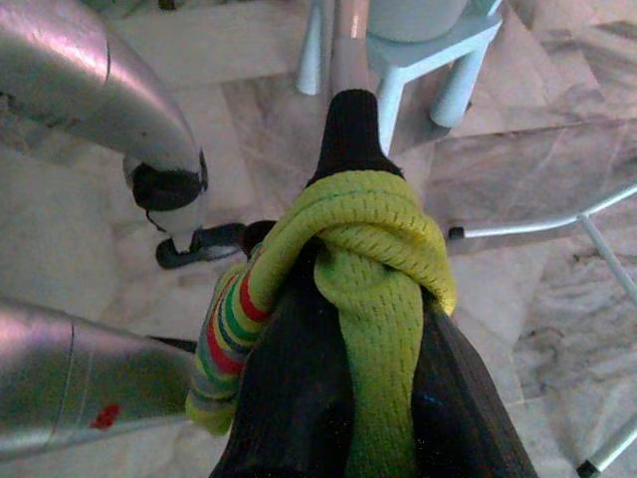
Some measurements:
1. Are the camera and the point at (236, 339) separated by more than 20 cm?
Nope
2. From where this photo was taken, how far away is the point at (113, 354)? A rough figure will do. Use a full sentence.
The point at (113, 354) lies at roughly 30 cm from the camera.
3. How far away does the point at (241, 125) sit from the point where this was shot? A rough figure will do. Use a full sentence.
The distance between the camera and the point at (241, 125) comes out to 94 cm.
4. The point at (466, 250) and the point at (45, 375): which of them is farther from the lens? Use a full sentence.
Between the point at (466, 250) and the point at (45, 375), the object deeper in the scene is the point at (466, 250).
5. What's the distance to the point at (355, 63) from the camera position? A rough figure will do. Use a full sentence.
Looking through the camera, the point at (355, 63) is about 10 cm away.
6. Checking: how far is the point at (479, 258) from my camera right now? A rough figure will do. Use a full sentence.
The point at (479, 258) sits 85 cm from the camera.
